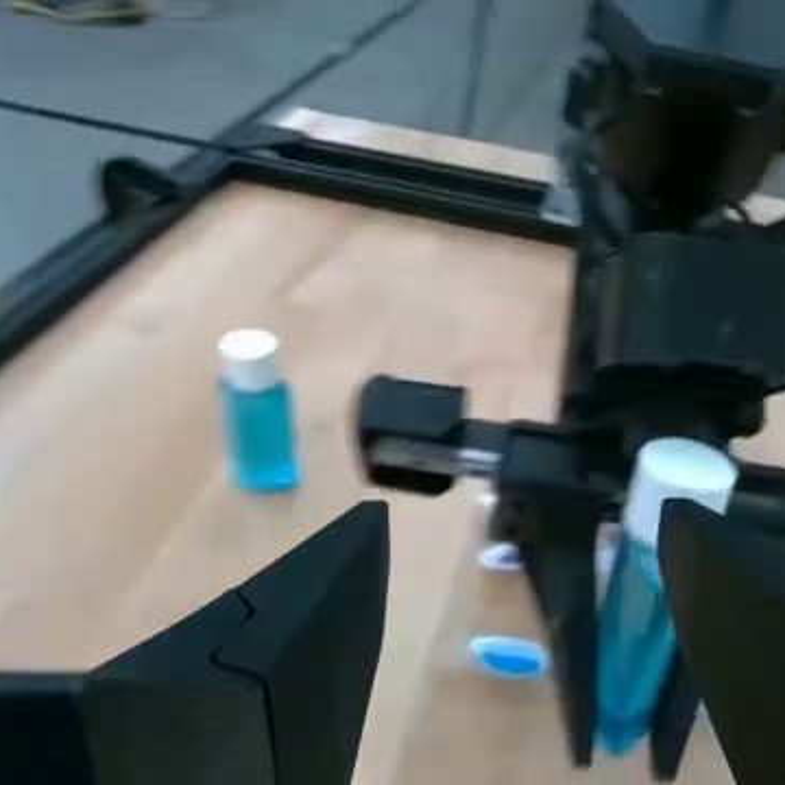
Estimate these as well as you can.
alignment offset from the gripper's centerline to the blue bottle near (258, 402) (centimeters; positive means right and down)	[-10, 6]
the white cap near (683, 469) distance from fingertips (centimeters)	7
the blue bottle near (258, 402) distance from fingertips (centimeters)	24
